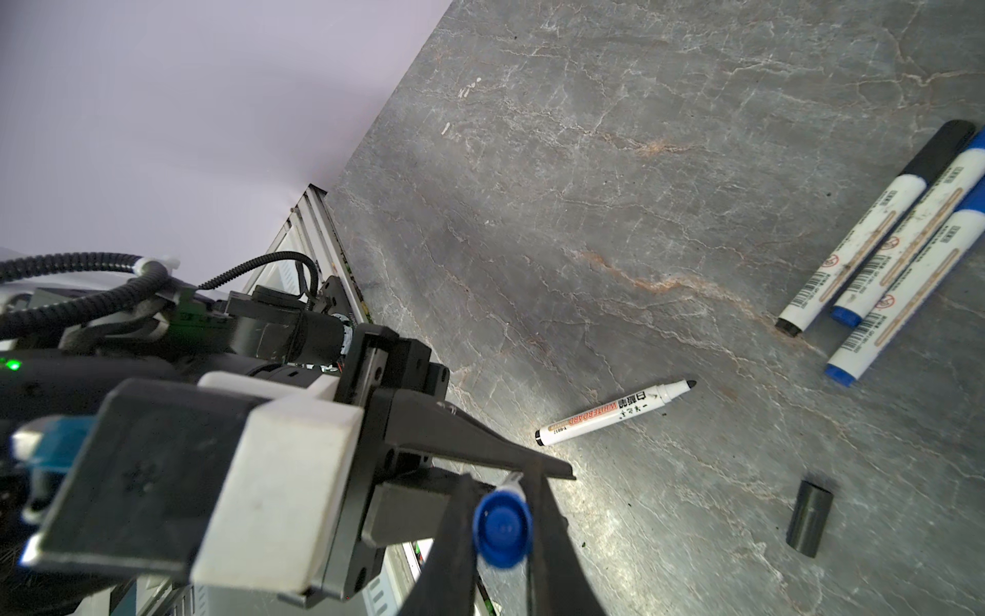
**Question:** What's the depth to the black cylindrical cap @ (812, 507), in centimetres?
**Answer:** Looks like 18.8 centimetres.

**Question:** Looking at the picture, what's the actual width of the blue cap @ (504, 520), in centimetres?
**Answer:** Just about 1.2 centimetres.

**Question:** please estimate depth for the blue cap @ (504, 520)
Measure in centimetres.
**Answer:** About 7.2 centimetres from the camera.

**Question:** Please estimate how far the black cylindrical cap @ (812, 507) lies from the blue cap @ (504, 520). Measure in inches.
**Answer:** Estimated: 8.5 inches.

